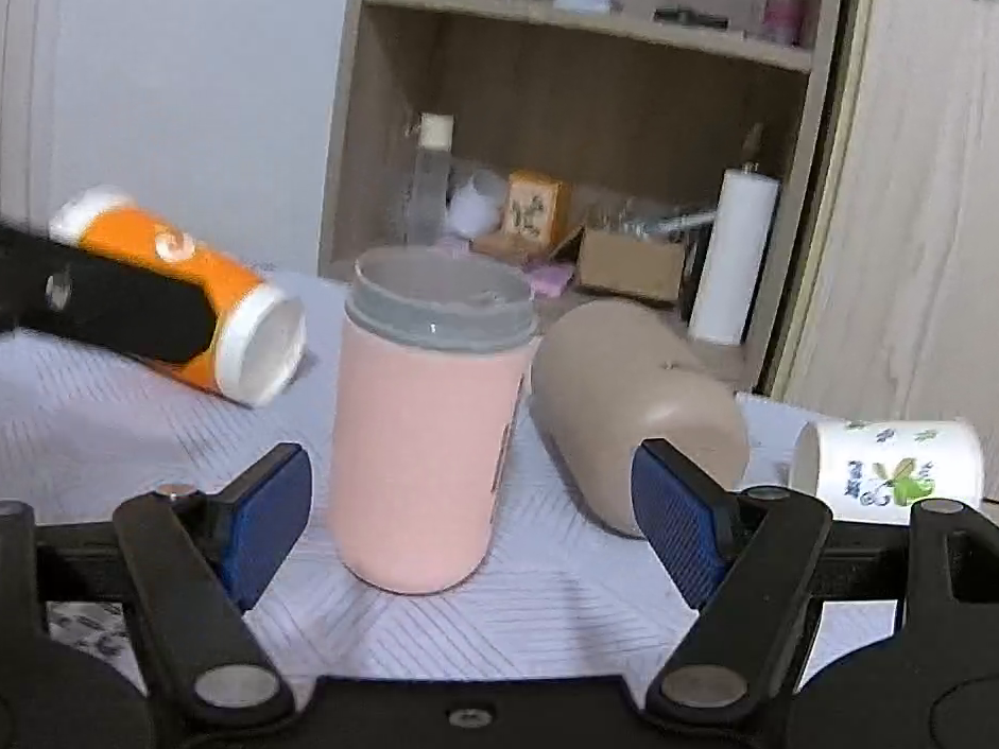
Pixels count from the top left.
I'm curious, is the pink cup at (438, 329) wider than 100 mm?
a. No b. Yes
a.
So to get the pink cup at (438, 329) to the orange paper cup at (256, 348), are we moving it closer to the camera or farther from the camera?
a. closer b. farther
b.
Horizontal direction for moving the orange paper cup at (256, 348) to the pink cup at (438, 329)? (left/right)
a. left b. right
b.
